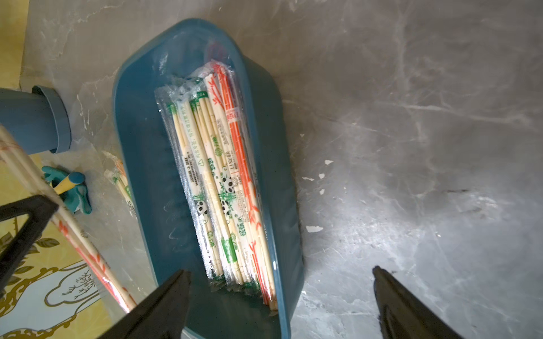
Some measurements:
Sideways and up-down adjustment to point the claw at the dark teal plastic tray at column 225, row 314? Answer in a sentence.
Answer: Move 0.051 m to the left and 0.122 m down to align with the dark teal plastic tray at column 225, row 314.
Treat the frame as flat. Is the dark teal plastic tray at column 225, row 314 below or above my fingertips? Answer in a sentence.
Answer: The dark teal plastic tray at column 225, row 314 appears below the fingertips in the frame.
